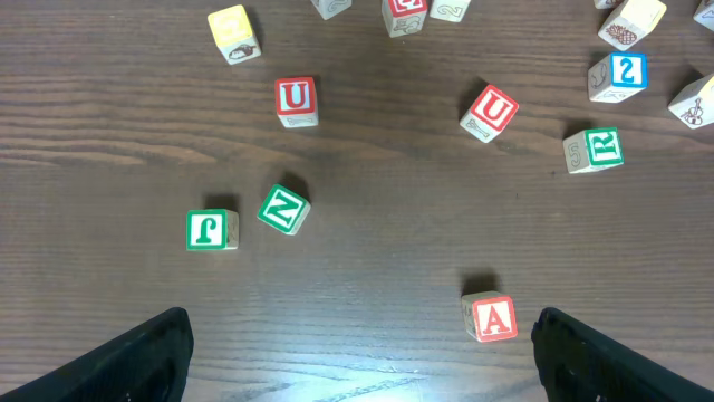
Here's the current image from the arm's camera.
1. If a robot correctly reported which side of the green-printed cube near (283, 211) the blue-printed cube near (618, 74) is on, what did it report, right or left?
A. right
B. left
A
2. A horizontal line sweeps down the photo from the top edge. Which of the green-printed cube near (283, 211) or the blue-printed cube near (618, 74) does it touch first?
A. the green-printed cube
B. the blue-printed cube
B
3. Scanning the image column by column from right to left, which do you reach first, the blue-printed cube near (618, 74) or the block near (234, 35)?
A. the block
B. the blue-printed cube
B
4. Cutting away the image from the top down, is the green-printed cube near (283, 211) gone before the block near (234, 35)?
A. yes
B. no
B
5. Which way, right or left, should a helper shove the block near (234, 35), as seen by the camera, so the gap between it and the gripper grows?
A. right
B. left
B
